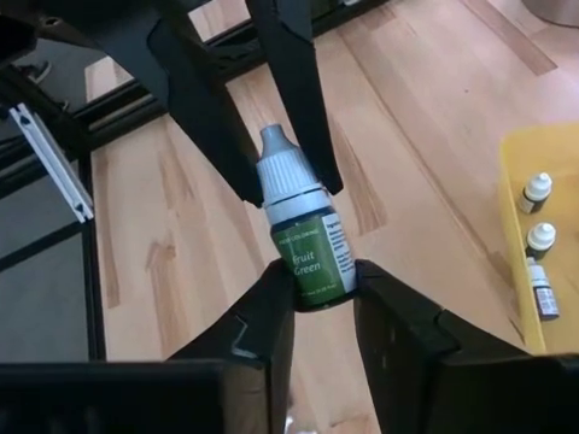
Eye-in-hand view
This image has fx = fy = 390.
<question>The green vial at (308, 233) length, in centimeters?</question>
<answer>4.8</answer>
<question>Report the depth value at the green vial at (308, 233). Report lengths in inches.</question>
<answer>3.6</answer>
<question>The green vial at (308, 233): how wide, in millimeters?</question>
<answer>15</answer>
